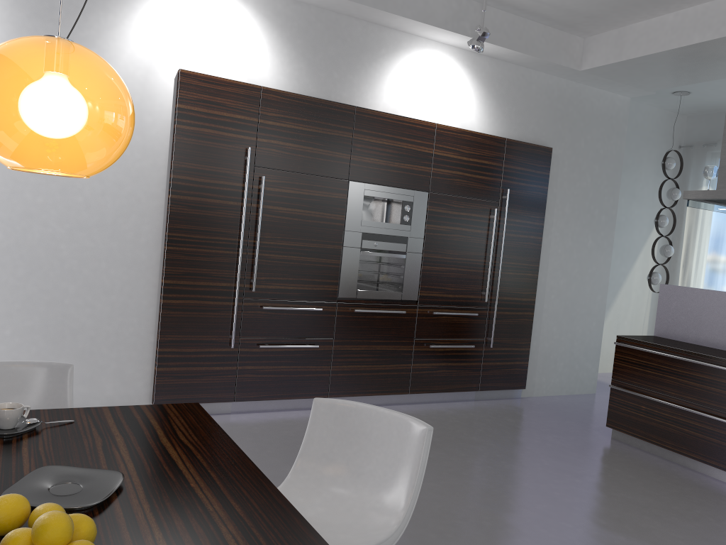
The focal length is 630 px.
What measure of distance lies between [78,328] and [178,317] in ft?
2.17

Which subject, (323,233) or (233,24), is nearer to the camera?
(233,24)

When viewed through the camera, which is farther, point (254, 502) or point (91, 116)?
point (254, 502)

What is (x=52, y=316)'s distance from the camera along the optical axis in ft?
13.8

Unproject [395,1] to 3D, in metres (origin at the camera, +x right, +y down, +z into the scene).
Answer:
(0.25, -2.11, 4.89)

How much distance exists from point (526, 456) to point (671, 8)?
145 inches

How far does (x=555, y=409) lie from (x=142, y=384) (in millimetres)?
3763

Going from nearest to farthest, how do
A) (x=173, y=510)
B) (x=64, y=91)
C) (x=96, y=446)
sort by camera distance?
(x=64, y=91), (x=173, y=510), (x=96, y=446)

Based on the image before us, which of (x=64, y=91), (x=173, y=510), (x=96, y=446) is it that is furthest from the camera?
(x=96, y=446)

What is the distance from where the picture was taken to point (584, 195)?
21.3 ft

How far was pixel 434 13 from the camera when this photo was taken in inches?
200

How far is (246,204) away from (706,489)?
3.76 metres

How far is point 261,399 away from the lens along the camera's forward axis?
492 cm

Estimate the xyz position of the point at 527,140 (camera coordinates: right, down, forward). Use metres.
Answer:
(1.59, -1.28, 6.07)

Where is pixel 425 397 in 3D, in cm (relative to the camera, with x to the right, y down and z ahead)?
(57, 115, 576)

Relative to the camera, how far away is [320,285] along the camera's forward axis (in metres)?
5.08

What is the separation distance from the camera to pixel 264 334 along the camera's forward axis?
4890 millimetres

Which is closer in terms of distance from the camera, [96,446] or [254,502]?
[254,502]

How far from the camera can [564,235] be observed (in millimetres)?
6425

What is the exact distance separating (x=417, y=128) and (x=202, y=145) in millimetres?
1867

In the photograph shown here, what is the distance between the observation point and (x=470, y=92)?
5689mm

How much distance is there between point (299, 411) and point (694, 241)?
5.99 m

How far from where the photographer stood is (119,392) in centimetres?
446
